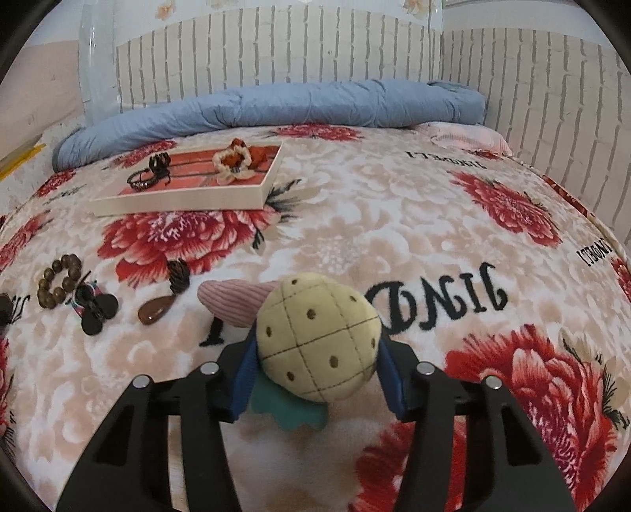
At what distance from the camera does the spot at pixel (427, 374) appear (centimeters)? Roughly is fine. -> 7
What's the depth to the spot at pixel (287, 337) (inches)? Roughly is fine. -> 4
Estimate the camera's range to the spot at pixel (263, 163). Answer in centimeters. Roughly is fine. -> 44
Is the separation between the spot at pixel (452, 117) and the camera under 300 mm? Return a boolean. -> False
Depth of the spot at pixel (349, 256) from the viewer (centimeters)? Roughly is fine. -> 23
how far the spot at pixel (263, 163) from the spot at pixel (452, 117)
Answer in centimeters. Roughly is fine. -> 78
